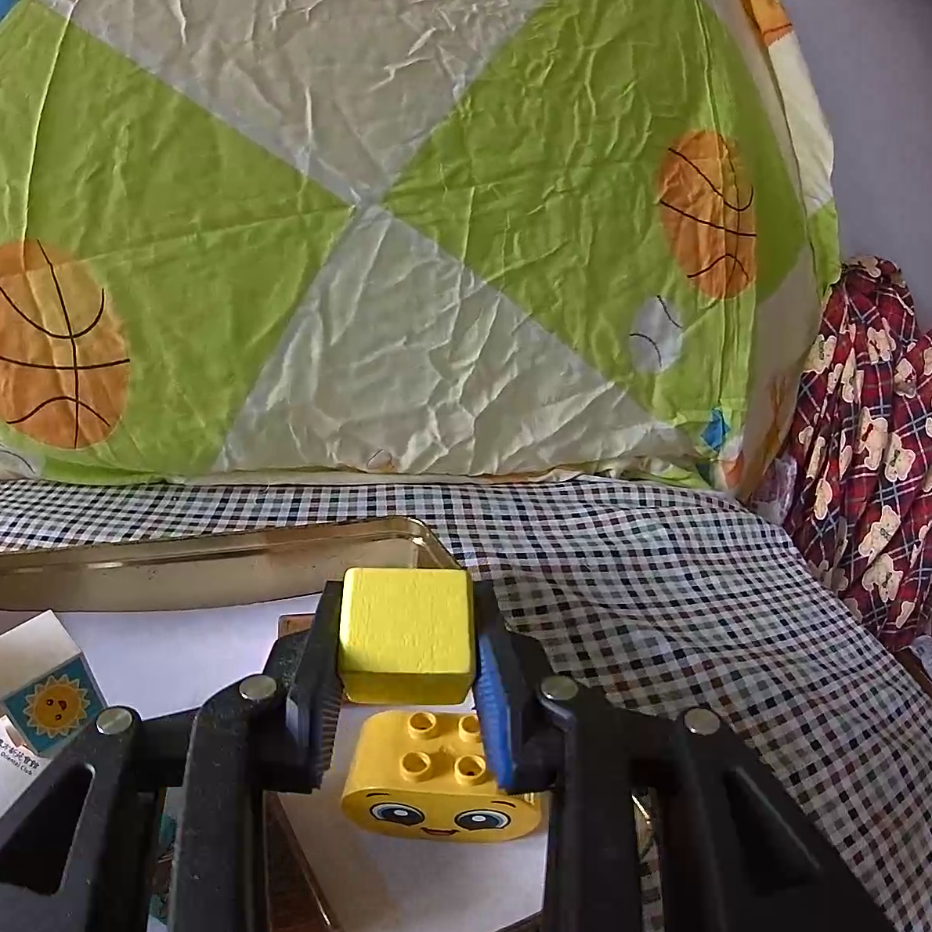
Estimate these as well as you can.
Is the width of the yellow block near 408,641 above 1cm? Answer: yes
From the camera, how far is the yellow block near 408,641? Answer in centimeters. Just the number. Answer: 9.7
